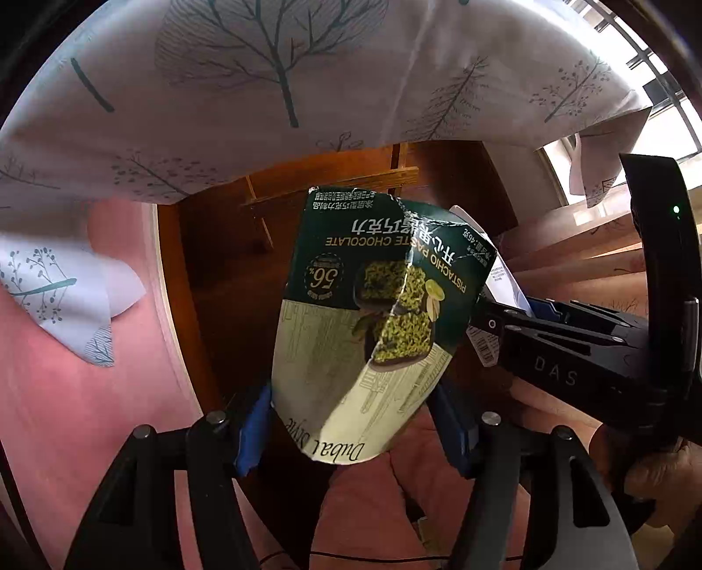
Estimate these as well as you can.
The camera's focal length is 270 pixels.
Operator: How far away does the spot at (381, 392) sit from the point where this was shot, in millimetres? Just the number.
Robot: 79
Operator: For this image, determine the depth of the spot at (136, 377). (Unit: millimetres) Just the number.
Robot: 230
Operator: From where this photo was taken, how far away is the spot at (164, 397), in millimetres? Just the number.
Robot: 278
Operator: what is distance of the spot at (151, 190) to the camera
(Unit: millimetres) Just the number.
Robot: 148
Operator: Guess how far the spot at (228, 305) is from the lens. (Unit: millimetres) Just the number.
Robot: 647
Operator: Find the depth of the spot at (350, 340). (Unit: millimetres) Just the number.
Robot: 77
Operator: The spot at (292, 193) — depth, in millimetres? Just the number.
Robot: 511
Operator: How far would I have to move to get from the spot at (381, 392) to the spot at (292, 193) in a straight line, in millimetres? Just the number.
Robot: 509
